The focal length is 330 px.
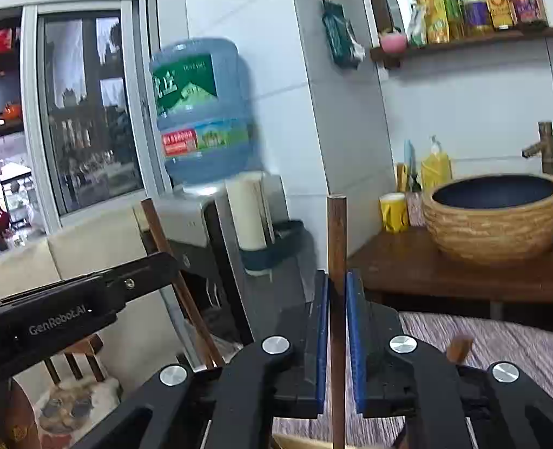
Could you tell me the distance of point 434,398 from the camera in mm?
57

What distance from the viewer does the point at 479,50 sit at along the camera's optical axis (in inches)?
29.82

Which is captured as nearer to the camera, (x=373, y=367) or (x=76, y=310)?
(x=373, y=367)

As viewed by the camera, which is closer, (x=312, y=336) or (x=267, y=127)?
(x=312, y=336)

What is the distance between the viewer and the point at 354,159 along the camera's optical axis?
3.020ft

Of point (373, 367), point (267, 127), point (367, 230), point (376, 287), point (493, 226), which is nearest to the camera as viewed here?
point (373, 367)

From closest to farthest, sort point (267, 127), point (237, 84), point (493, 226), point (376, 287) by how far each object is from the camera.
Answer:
point (493, 226) < point (376, 287) < point (237, 84) < point (267, 127)

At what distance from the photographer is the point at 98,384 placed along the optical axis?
0.682 m

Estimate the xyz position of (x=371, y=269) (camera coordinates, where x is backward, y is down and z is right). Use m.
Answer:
(-0.787, 0.111, 0.229)

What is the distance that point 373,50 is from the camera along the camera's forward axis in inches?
37.23

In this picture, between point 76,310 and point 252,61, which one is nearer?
point 76,310

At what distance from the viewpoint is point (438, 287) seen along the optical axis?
0.640m

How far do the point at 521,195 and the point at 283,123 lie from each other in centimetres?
68.0

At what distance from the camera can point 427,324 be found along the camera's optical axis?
0.513 meters

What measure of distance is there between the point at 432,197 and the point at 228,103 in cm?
57.7

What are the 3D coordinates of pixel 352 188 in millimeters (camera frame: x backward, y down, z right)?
(-919, -101, 214)

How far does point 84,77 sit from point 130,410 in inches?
43.66

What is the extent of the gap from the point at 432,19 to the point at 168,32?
86.8 cm

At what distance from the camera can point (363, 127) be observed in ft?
3.127

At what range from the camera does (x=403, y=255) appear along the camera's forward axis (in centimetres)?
81.2

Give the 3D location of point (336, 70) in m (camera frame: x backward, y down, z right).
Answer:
(-0.844, -0.426, 0.156)

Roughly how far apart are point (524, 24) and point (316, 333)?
944 mm

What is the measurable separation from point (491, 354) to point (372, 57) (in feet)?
3.094
